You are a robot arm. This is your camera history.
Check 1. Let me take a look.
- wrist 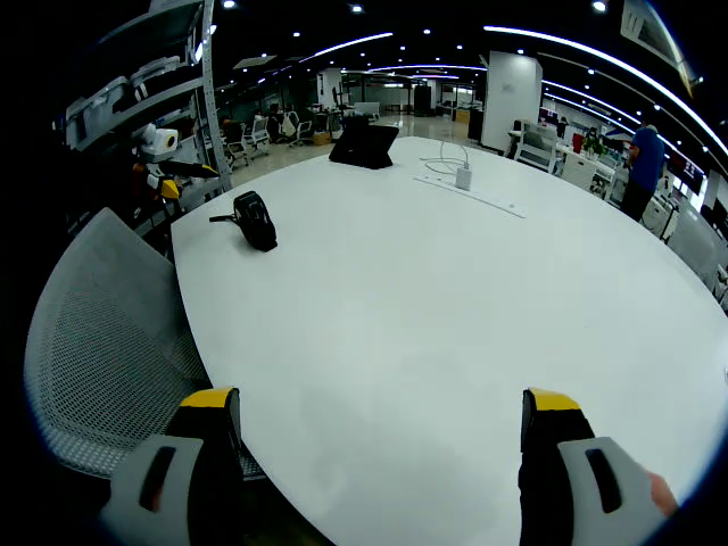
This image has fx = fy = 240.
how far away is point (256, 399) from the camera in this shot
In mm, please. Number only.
189
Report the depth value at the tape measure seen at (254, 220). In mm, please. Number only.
336
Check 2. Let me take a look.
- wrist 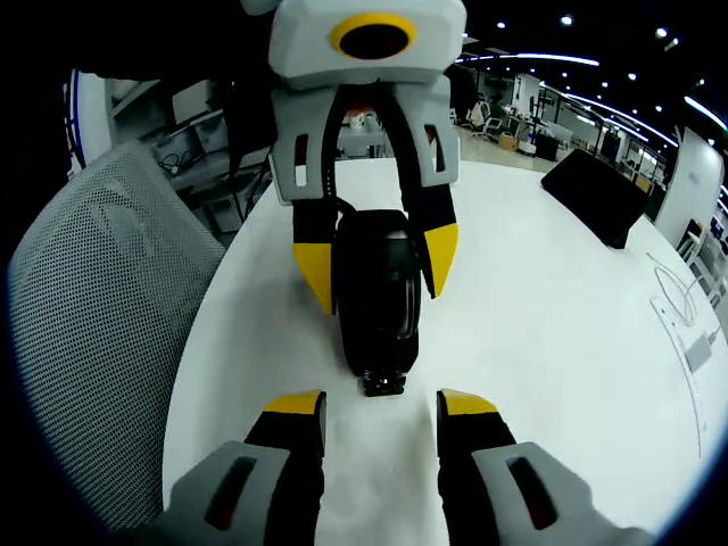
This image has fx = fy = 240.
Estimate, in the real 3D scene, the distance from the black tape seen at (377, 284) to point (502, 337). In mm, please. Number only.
119
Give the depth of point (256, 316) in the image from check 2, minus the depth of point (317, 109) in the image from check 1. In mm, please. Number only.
-4361
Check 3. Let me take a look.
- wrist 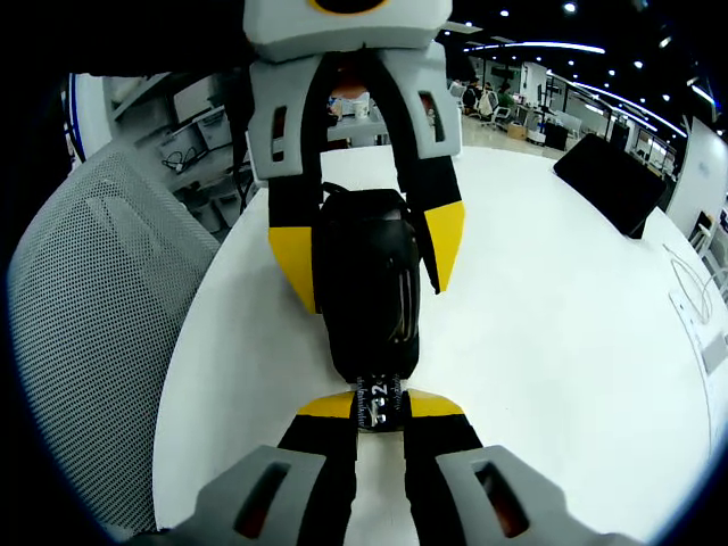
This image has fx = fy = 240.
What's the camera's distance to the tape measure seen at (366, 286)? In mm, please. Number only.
91
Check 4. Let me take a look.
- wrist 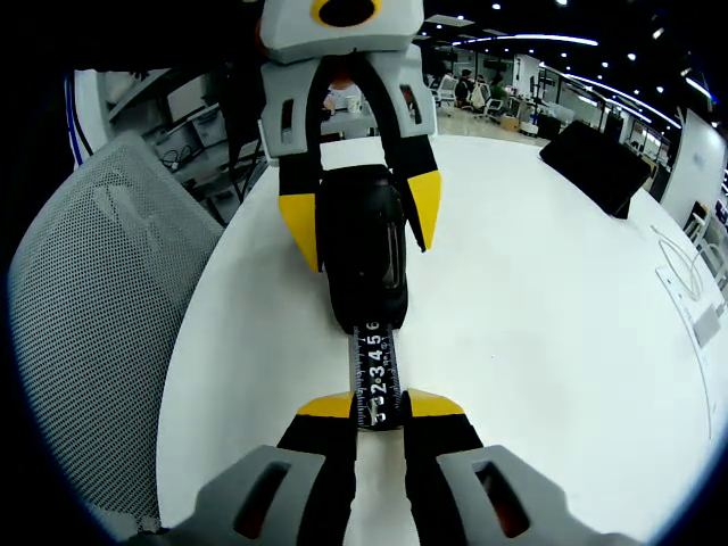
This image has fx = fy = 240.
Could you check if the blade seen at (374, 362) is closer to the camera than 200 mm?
yes
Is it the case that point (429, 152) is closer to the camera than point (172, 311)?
yes
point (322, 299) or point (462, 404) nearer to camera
point (462, 404)
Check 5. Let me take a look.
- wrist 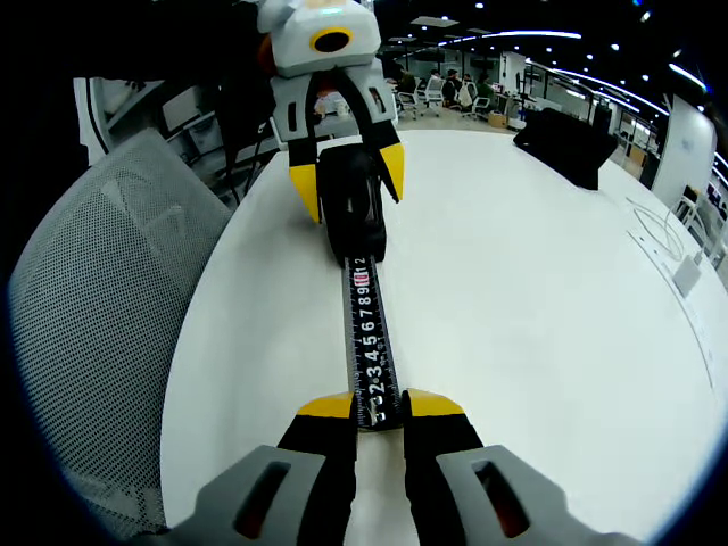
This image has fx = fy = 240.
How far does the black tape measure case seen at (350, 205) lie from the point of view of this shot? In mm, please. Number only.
158
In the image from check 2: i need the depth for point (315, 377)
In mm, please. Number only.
147
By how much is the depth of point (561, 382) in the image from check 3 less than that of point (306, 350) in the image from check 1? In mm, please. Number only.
120
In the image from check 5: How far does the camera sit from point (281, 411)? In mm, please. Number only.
120
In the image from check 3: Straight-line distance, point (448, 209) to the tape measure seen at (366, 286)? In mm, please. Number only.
52
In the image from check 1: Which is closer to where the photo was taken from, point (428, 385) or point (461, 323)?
point (428, 385)
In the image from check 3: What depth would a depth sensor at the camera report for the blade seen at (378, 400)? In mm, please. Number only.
106
